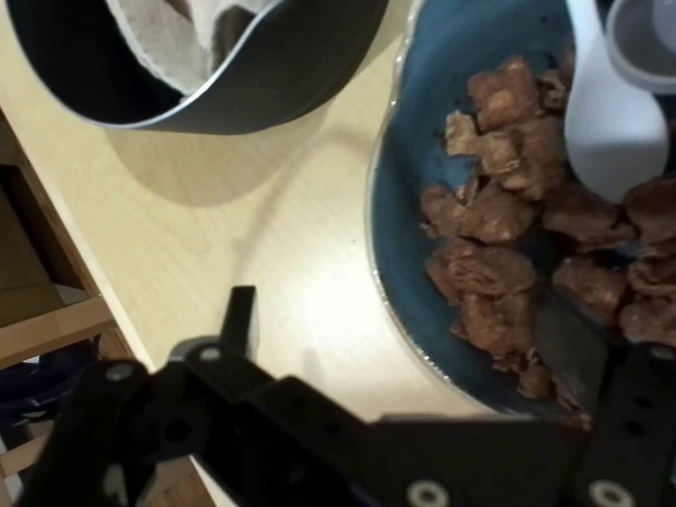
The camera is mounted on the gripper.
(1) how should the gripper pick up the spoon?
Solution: Pinch it gently by the handle and lift straight up so it doesn't knock the cup or drag the chunks out.
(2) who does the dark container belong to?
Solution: Can't tell from the photo, nothing visible shows who owns it.
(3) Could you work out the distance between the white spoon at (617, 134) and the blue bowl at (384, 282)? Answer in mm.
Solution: 112 millimeters
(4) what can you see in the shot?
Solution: A blue bowl of brown chunks with a white spoon and a small cup in it, a dark container with pale cloth inside, a light wood tabletop, and part of the black gripper.
